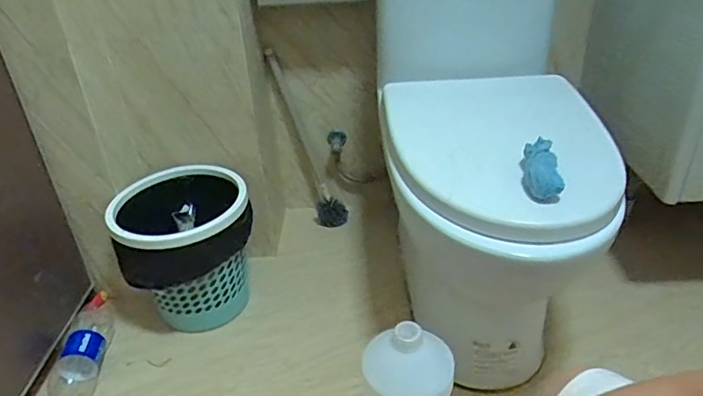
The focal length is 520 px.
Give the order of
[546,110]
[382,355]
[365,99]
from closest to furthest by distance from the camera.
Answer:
[382,355] → [546,110] → [365,99]

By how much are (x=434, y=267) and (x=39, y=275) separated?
0.762m

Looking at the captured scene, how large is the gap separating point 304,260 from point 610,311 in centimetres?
68.7

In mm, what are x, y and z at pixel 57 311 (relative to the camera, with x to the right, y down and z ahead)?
(-583, 226, 1035)

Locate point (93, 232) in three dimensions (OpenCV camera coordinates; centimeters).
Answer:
(-53.9, 7.3, 109.0)

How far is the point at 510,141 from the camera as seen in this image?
3.844 feet

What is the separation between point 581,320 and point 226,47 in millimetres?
895

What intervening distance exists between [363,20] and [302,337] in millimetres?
705

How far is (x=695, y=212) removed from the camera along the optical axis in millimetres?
960

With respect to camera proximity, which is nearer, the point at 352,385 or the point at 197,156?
the point at 352,385

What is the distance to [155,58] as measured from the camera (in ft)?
3.340

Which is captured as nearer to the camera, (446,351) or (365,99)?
(446,351)

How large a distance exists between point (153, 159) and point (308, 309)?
1.542 feet

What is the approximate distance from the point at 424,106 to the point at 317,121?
12.49 inches

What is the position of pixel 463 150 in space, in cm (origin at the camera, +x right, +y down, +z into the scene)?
(26.2, -11.0, 122.1)

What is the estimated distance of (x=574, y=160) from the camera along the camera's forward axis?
119.7cm

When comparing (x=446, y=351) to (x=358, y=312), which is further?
(x=358, y=312)

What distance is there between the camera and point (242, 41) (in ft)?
3.359

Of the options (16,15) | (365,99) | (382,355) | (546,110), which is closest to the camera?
(382,355)

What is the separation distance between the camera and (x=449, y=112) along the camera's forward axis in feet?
3.631

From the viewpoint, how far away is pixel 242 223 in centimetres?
106.6

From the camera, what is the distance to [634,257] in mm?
1076

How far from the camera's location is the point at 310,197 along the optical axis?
4.548 feet
